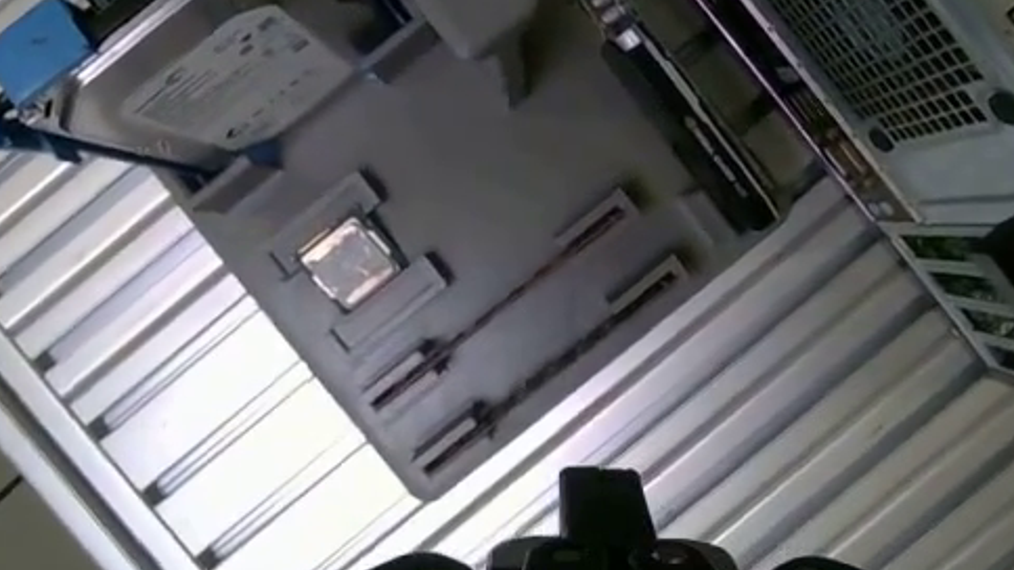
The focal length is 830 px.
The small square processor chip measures 3.5 cm across.
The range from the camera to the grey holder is 36.9 cm.
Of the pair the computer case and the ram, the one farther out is the ram.
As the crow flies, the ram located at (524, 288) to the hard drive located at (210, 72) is 16.0 cm.
